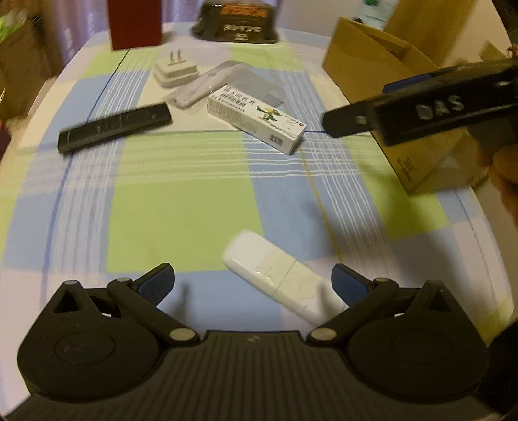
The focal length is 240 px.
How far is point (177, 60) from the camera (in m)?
0.307
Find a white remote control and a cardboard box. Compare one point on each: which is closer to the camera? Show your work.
White remote control: pixel (268, 268), depth ≈ 19.3 cm
Cardboard box: pixel (364, 59), depth ≈ 31.0 cm
Compare the depths: 19.3 < 31.0
Closer: white remote control
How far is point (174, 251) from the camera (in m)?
0.199
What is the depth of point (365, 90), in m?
0.330
